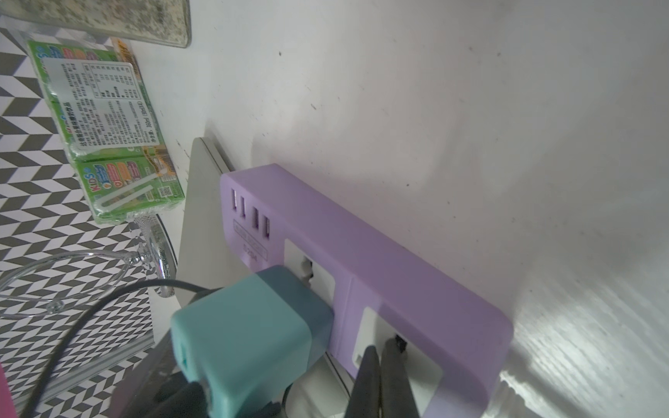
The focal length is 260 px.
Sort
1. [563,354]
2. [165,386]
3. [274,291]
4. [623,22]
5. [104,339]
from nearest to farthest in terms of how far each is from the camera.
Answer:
[623,22]
[563,354]
[274,291]
[165,386]
[104,339]

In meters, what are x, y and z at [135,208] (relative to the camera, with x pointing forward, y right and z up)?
(0.275, -0.192, 0.000)

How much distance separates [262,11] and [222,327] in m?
0.144

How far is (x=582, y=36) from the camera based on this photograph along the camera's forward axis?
2.35 inches

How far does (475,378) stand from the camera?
7.0 centimetres

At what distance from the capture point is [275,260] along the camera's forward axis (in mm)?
131

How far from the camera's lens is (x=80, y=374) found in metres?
0.785

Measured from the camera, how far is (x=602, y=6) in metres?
0.056

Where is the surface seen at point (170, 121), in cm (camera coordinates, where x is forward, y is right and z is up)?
(26.8, -15.5, 7.9)

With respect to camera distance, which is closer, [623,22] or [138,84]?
[623,22]

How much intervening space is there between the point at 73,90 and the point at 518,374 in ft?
1.230

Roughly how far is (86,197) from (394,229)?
288mm

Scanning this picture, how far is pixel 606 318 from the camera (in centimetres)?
6.9

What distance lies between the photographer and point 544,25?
0.211 feet

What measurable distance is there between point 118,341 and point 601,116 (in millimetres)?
1087

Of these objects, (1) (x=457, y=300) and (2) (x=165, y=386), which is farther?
(2) (x=165, y=386)

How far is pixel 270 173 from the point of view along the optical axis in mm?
152

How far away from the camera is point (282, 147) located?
15.5 centimetres

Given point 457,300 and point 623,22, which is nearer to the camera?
point 623,22

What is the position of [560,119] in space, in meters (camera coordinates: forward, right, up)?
(0.066, 0.063, 0.023)

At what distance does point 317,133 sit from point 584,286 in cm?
11.9

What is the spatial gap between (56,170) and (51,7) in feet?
1.254

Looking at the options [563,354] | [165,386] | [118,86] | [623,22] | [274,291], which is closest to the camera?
[623,22]
